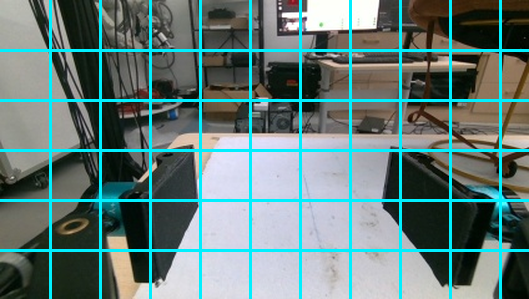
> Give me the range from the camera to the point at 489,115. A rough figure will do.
2.5 m
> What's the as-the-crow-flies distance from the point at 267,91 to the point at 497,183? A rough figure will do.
2.6 m
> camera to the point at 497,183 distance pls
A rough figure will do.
0.3 m
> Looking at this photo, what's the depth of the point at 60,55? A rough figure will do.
0.9 m
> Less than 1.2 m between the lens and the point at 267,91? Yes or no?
no
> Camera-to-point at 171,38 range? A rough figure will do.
2.8 m
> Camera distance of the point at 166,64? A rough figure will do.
3.1 m
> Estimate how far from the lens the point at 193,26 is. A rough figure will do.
3.0 m
